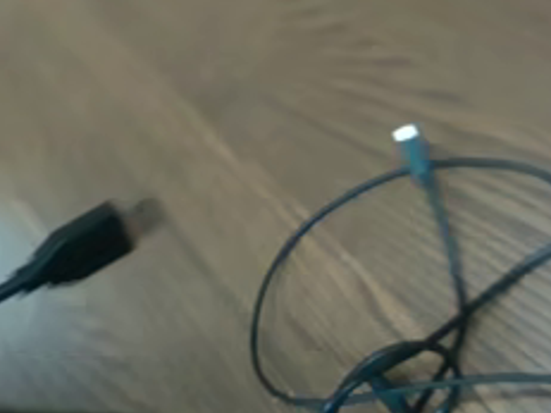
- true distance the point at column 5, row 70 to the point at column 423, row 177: 49 centimetres.
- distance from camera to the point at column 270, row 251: 52 centimetres.
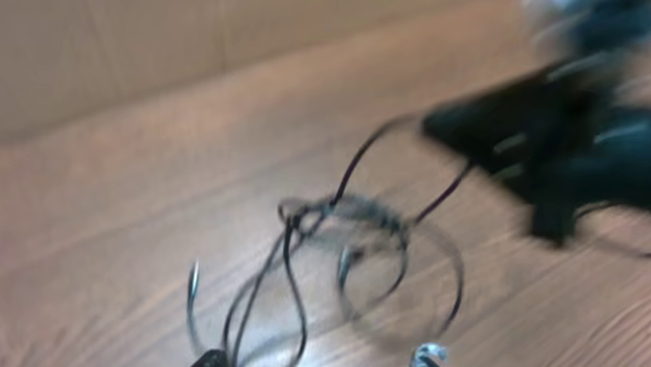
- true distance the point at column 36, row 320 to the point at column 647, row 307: 75 centimetres.
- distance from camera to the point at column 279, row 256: 56 centimetres.
